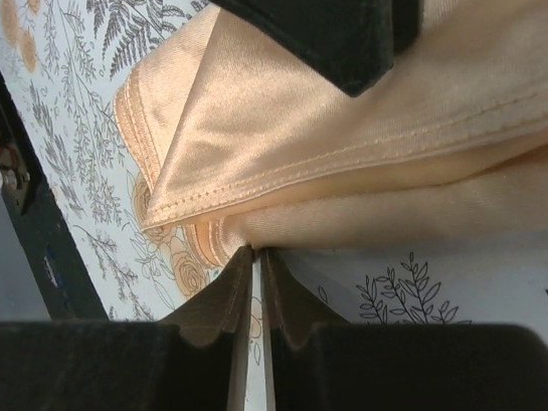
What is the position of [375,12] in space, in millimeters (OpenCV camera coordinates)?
(19, -36, 73)

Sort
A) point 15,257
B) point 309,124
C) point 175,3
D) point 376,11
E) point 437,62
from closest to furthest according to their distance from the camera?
point 376,11, point 437,62, point 309,124, point 175,3, point 15,257

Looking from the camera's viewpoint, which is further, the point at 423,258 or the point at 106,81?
the point at 106,81

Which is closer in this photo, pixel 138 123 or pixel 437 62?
pixel 437 62

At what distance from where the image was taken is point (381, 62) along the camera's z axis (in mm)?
81

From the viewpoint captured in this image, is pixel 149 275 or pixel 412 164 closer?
pixel 412 164

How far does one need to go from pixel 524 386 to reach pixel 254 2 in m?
0.074

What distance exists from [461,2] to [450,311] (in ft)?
0.257

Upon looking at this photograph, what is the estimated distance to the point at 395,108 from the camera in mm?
101

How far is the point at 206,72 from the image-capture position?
0.438 feet

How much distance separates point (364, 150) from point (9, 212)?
0.415 m

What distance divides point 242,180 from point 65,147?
0.186m

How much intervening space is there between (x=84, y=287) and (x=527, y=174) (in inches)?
11.50

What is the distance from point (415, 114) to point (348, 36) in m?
0.030

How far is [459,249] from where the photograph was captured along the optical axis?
0.348 feet

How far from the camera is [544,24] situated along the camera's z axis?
81 millimetres

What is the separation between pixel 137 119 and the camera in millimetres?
180

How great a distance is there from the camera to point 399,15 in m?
0.091

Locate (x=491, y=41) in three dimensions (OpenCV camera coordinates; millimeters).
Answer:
(47, -36, 87)

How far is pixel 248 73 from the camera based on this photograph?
0.405 feet

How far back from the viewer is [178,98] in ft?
0.533

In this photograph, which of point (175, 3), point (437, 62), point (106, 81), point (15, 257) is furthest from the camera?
point (15, 257)

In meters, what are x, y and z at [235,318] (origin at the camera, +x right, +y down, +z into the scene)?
(-0.008, 0.023, 0.081)
